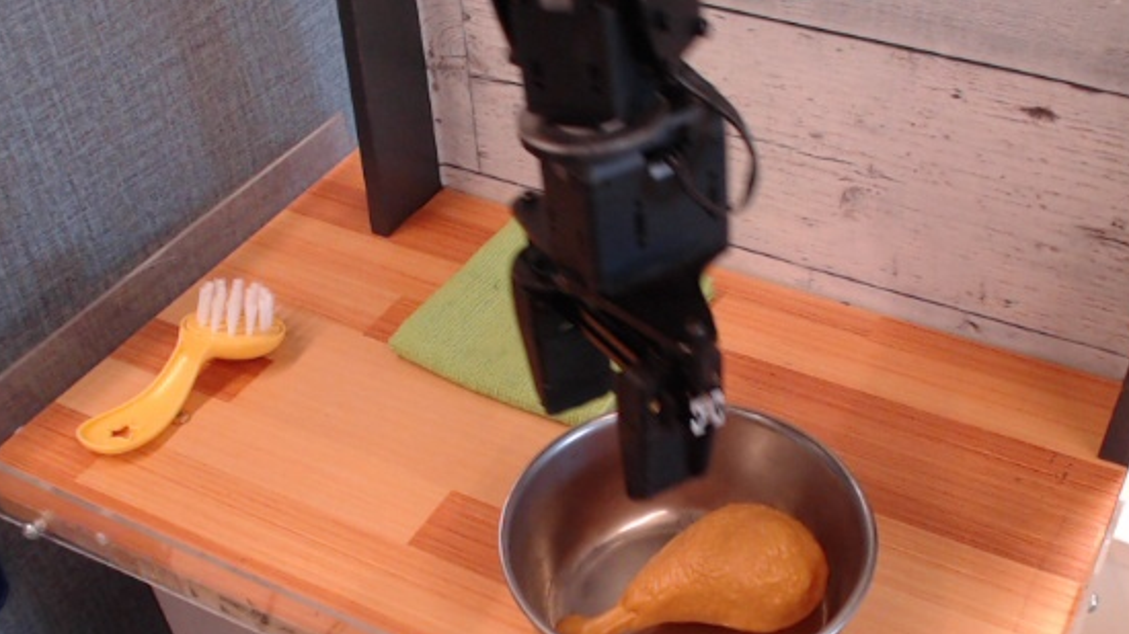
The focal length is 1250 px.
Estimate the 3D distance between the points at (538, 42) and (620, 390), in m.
0.096
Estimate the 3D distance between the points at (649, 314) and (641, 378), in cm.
1.7
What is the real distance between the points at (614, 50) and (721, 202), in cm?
6.2
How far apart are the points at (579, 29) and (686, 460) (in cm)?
13.0
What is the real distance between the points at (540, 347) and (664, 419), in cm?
6.7
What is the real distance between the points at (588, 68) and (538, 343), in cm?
10.6
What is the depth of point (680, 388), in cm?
33.9
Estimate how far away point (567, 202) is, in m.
0.340
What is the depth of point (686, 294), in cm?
33.9
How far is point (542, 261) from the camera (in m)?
0.388
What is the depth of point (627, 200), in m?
0.336
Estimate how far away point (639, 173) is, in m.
0.333
